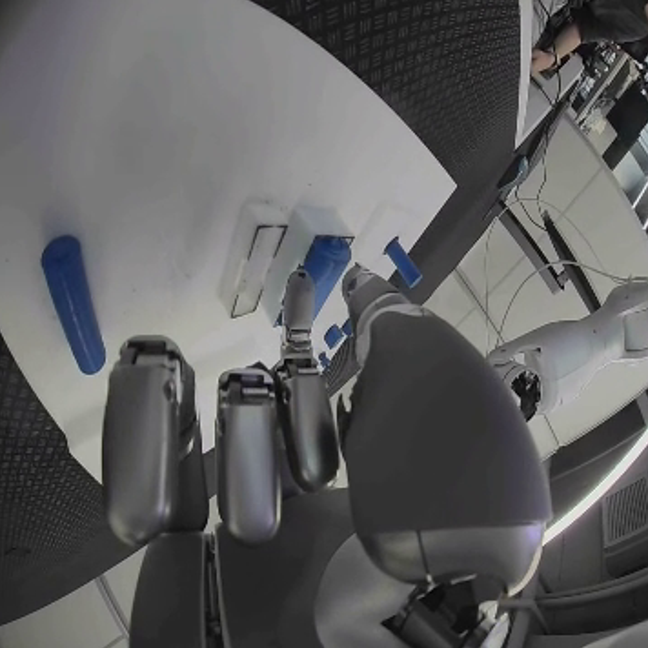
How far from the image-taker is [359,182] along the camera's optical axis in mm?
152

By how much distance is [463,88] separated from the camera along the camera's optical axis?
140mm

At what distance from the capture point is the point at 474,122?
0.624 feet

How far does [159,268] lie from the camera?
0.09m

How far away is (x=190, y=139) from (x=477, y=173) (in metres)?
0.40

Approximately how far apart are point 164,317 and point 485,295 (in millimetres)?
1682

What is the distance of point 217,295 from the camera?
0.439ft

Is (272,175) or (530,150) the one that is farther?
(530,150)

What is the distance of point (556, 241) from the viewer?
1.384 ft

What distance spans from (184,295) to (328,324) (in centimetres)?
19.6

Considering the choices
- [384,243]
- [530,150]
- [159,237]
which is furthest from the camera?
[530,150]

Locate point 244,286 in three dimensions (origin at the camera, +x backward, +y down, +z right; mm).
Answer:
(-131, -17, -44)

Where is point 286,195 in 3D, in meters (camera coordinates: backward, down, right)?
(-0.120, -0.053, -0.020)

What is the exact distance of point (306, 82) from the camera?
8.3 cm

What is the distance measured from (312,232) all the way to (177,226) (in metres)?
0.07

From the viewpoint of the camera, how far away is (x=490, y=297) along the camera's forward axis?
1.33 metres

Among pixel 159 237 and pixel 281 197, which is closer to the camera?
pixel 159 237
